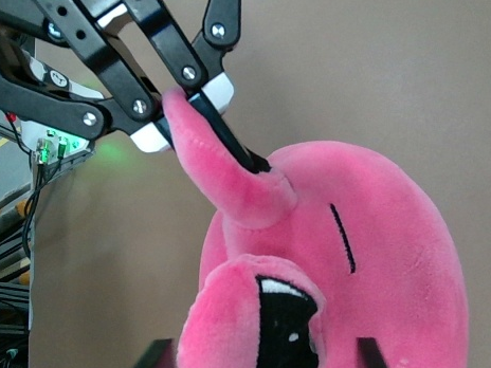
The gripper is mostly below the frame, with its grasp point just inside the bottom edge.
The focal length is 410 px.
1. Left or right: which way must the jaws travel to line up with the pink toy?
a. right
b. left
a.
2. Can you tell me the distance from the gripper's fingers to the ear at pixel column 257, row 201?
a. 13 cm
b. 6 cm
b.
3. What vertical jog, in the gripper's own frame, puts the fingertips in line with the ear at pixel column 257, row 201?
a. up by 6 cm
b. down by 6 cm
a.
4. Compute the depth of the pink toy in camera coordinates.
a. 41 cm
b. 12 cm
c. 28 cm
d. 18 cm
d.
